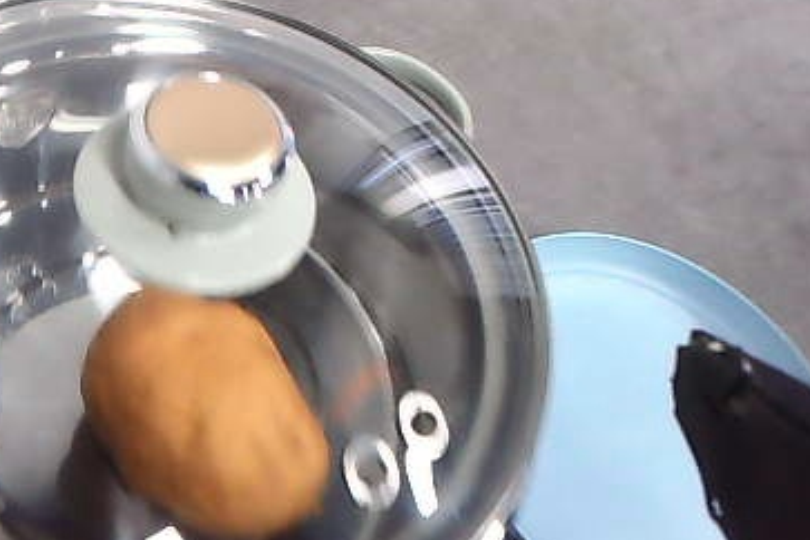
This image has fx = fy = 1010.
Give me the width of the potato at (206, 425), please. 6.4 centimeters
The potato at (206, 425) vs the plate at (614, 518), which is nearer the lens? the potato
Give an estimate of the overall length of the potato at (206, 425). 9.1 centimeters
